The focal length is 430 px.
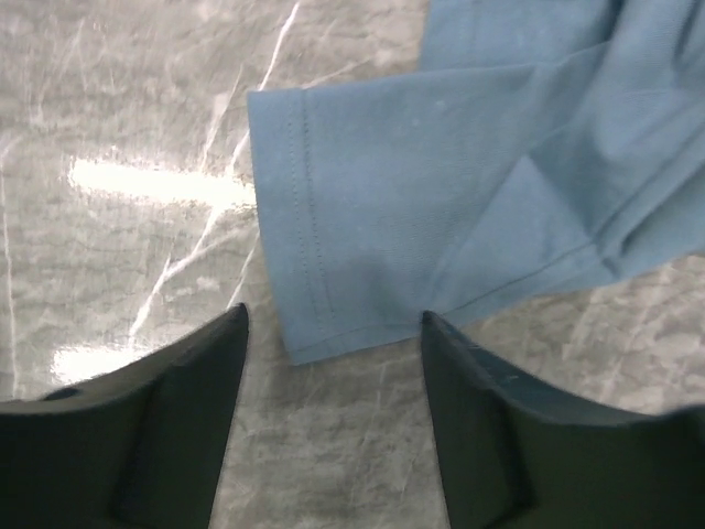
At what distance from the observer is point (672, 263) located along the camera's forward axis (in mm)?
214

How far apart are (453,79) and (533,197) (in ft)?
0.213

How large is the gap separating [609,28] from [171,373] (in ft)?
0.786

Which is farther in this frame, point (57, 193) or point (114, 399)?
point (57, 193)

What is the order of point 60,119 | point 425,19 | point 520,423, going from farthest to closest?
point 425,19 → point 60,119 → point 520,423

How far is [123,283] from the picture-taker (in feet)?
0.559

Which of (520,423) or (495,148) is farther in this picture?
(495,148)

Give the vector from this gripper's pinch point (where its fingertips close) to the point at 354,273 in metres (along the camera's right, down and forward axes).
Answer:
(0.007, -0.015, 0.037)

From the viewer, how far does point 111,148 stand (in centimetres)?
16.8

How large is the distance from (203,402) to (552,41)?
0.212m

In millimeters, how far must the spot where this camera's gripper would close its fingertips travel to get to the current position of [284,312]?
39

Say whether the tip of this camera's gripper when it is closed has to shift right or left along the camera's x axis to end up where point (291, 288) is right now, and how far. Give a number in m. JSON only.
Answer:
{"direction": "left", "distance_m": 0.019}

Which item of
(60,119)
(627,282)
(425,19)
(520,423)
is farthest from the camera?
(627,282)

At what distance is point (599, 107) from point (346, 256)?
13.0cm

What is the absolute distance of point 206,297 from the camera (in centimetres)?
17.6

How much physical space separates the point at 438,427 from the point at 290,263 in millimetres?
92

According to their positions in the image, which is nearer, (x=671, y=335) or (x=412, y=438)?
(x=412, y=438)

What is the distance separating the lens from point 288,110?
179 millimetres

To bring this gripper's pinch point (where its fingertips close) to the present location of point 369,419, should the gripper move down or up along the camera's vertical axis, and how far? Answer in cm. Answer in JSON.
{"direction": "down", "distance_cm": 4.9}

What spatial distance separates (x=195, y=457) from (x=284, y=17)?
0.551 ft

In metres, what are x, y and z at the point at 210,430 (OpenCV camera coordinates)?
(-0.036, 0.042, 0.111)

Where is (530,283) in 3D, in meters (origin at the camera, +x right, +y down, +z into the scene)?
(0.083, 0.008, 0.200)

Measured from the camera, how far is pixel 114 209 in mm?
169

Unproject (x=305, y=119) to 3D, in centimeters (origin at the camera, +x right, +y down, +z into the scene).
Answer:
(-1.9, -6.2, 18.1)

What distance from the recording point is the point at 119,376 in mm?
86

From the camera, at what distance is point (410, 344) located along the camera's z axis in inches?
7.54

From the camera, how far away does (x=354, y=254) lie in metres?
0.186
